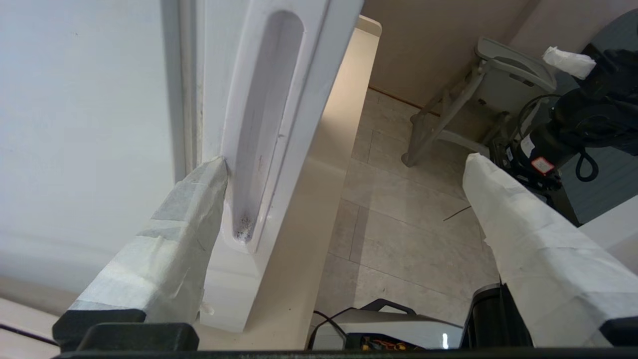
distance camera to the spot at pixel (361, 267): 4 ft
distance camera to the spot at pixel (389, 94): 7 ft
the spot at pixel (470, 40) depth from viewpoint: 5 ft
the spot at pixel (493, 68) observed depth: 5 ft
